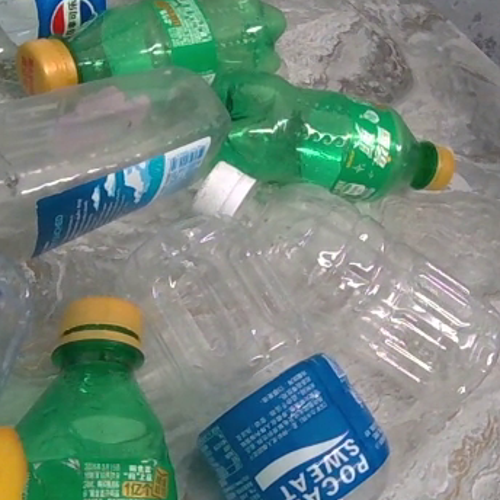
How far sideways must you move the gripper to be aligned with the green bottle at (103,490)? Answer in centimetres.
5.7 to the left

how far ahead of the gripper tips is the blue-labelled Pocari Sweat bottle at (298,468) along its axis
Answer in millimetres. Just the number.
73

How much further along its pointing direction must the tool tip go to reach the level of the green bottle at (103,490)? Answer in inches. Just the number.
1.8

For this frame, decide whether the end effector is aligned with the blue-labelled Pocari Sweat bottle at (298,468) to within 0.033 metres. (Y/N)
N

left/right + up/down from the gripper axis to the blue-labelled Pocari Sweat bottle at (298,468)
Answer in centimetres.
0.2 to the left and 8.1 down

